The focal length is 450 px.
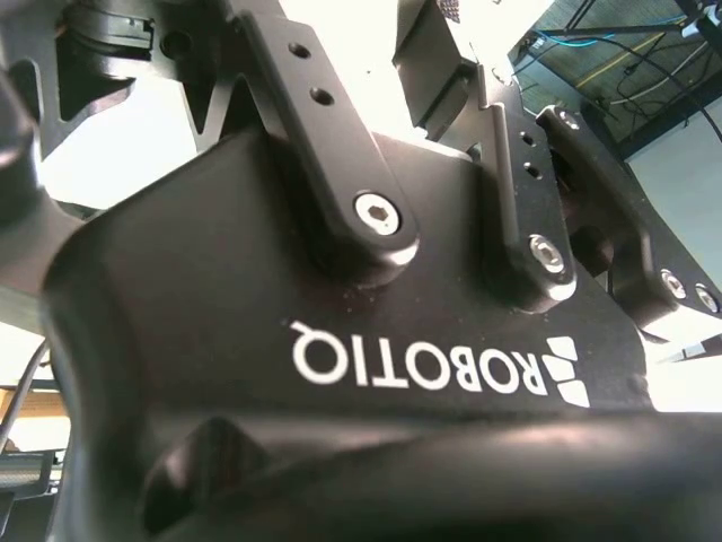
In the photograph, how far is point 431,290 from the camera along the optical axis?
71 millimetres

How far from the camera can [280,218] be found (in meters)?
0.067

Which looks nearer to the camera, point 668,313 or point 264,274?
point 264,274

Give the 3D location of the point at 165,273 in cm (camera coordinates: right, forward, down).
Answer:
(-2.4, 5.5, 0.1)

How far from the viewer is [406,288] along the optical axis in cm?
6.9

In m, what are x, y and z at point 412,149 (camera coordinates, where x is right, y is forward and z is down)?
(0.010, 0.088, -0.023)

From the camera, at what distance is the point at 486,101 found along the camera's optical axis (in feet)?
0.344

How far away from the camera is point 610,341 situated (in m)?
0.083

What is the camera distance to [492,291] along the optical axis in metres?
0.076

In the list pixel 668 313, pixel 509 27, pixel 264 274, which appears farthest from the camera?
pixel 509 27

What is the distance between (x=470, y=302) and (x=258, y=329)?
0.116 ft

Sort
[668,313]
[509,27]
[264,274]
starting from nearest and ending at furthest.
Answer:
[264,274] → [668,313] → [509,27]

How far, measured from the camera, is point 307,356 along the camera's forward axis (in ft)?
0.187

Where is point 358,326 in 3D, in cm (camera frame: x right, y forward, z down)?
(0.0, 6.2, 0.8)

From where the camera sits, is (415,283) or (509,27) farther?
(509,27)

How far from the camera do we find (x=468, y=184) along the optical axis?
90 mm

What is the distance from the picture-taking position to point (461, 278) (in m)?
0.075

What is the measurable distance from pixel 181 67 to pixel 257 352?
0.081 metres

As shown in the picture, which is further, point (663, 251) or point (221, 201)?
point (663, 251)

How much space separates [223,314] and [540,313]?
0.054 meters

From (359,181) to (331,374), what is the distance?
2.9 cm

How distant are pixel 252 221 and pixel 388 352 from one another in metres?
0.027
